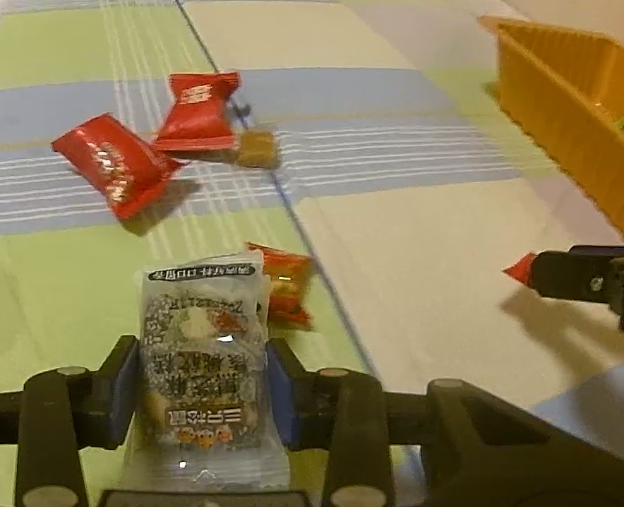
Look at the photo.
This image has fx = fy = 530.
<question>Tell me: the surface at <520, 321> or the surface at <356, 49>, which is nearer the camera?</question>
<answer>The nearer one is the surface at <520, 321>.</answer>
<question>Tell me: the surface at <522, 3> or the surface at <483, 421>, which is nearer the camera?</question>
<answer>The nearer one is the surface at <483, 421>.</answer>
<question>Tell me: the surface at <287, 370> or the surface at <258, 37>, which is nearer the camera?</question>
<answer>The nearer one is the surface at <287, 370>.</answer>
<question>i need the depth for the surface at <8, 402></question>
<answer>Looks like 8.6 centimetres.</answer>
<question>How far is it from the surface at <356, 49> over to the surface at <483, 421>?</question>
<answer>I get 40.0 centimetres.</answer>
